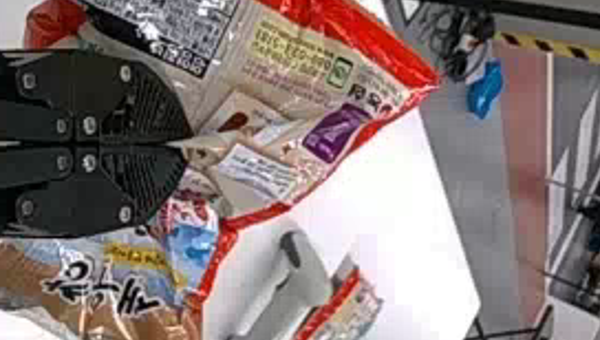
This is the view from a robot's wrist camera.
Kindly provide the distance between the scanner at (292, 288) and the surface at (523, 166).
4.19 metres.
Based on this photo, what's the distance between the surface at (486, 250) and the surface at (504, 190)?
0.60 metres.
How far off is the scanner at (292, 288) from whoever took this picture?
0.60 metres.
